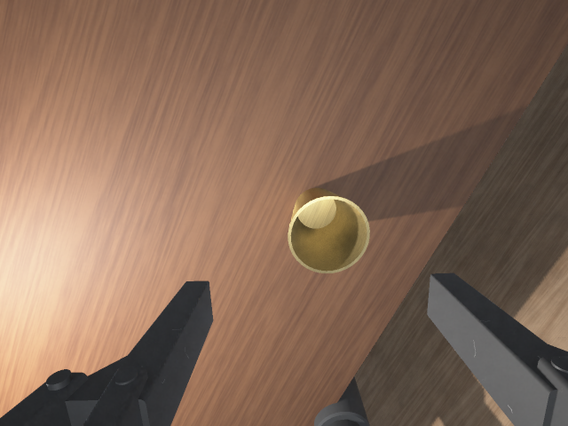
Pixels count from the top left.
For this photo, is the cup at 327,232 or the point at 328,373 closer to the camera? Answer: cup at 327,232
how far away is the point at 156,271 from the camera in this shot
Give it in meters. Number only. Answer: 0.426
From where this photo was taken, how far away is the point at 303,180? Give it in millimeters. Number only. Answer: 396
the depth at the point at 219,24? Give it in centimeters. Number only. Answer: 34.5
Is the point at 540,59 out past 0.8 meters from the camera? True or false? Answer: False
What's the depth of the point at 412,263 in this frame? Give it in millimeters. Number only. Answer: 433
